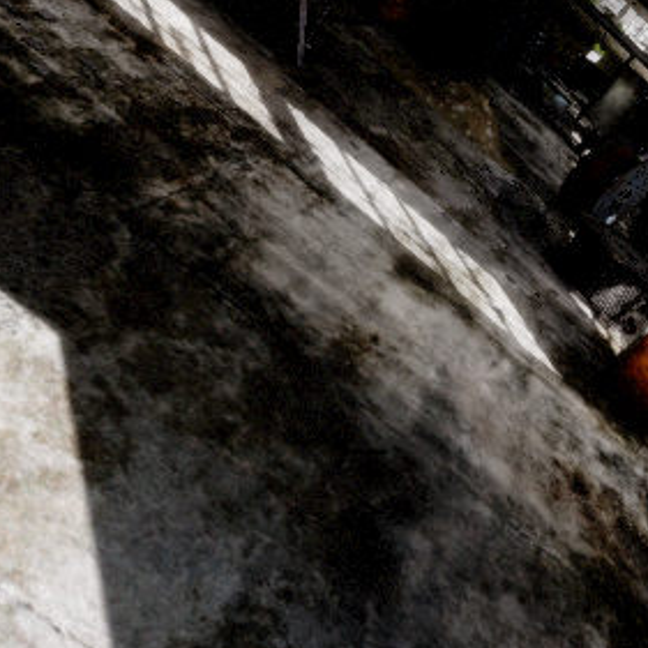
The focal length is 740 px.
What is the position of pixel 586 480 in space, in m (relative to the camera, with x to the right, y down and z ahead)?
(2.50, 1.49, 6.62)

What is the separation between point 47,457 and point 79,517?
0.33 meters

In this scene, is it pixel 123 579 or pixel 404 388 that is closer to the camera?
pixel 123 579

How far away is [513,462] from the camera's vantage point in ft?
19.8

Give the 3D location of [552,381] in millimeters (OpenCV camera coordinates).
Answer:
(2588, 650, 7971)

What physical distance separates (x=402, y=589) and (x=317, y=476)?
33.0 inches

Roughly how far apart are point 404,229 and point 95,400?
5.40 m

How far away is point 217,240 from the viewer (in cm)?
588

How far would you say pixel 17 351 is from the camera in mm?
3895

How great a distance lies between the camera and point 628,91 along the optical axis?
17479 millimetres

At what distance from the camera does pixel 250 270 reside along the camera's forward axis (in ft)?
19.1

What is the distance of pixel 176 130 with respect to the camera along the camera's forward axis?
22.7ft

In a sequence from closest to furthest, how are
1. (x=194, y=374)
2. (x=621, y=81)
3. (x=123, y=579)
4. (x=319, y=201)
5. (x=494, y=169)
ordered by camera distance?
(x=123, y=579) → (x=194, y=374) → (x=319, y=201) → (x=494, y=169) → (x=621, y=81)

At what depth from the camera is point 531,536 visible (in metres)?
5.35

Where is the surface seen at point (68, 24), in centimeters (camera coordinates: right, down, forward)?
(-221, -266, 720)

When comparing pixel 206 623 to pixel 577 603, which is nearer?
pixel 206 623

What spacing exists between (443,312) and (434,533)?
128 inches

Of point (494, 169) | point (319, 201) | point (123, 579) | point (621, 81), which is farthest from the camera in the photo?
point (621, 81)

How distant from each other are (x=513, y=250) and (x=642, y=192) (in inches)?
254

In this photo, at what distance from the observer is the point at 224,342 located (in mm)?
4944

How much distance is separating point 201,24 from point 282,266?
15.9 feet

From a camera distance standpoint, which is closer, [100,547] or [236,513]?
[100,547]

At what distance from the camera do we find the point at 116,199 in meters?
5.47
